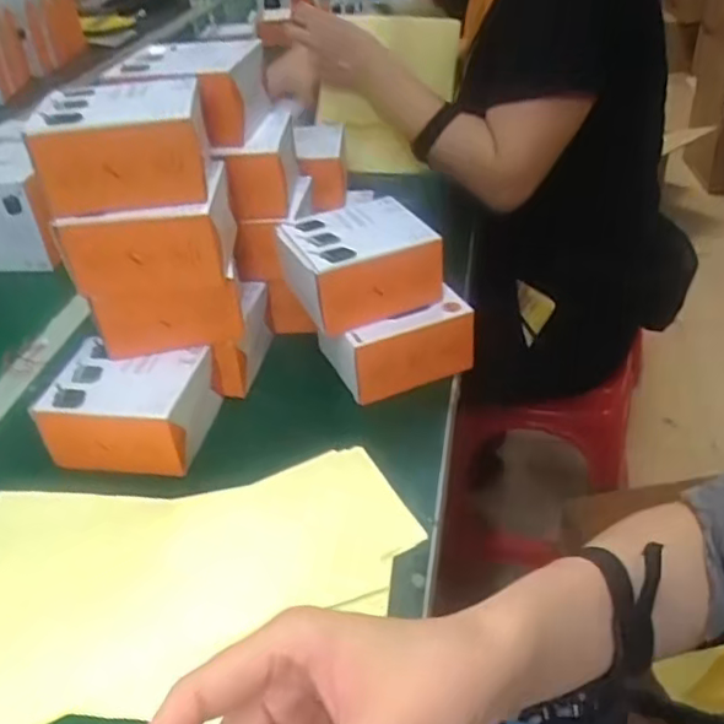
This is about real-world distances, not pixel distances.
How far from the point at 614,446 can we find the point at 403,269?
708 millimetres

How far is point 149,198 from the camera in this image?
0.518 meters

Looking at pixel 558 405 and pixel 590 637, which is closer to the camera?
pixel 590 637

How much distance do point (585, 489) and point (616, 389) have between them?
1.412 feet

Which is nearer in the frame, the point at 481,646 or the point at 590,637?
the point at 481,646

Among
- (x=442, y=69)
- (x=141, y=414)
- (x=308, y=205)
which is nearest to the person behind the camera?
(x=141, y=414)

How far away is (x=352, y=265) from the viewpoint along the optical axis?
22.25 inches

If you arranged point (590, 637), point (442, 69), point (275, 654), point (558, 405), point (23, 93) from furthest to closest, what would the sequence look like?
point (23, 93), point (558, 405), point (442, 69), point (590, 637), point (275, 654)

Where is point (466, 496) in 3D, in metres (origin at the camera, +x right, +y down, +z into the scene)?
(0.202, 0.258, 1.391)

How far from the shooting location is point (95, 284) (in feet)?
1.775

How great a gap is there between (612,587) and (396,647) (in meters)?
0.137

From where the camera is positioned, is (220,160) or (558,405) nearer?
(220,160)

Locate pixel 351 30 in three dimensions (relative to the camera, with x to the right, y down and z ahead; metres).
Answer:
(-0.011, -0.356, 0.776)

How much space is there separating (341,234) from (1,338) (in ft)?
2.861

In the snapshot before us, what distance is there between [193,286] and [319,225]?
125mm

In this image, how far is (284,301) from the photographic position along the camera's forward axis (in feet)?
2.251

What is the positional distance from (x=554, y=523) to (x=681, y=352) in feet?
1.779

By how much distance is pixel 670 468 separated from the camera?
64.18 inches

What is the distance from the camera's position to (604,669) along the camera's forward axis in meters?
0.354

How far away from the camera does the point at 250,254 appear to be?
2.153 ft

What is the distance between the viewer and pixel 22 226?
2.717 feet

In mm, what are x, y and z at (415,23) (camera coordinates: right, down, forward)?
(61, -387, 829)

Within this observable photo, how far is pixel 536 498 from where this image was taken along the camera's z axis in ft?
4.725
